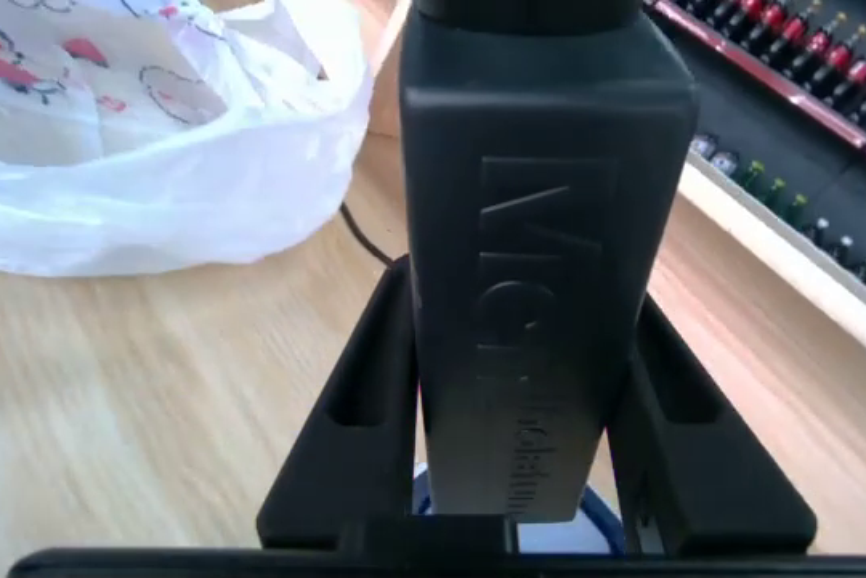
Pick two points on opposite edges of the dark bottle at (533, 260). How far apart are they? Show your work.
Real size ≈ 3.3 cm
Edge pixels: (414, 260), (653, 260)
Size in pixels = 653 − 414 = 239 px
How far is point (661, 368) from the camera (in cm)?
9.4
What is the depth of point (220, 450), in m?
0.216
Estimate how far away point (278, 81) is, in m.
0.404
